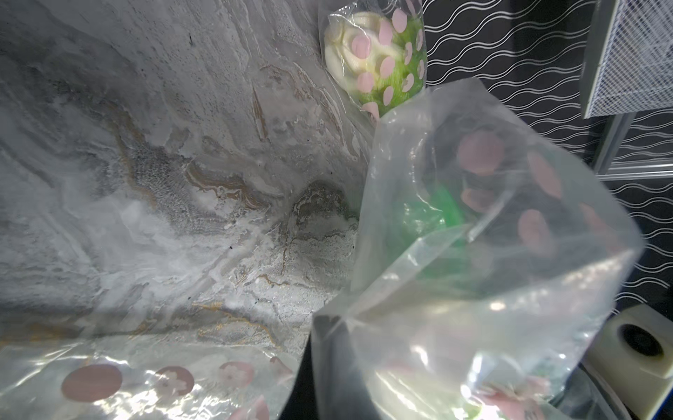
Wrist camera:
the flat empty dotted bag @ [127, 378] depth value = 161 millimetres
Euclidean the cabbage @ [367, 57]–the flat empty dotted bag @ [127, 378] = 365 millimetres
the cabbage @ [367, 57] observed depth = 298 millimetres
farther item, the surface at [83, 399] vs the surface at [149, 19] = The surface at [149, 19]
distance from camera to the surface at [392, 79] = 329 millimetres
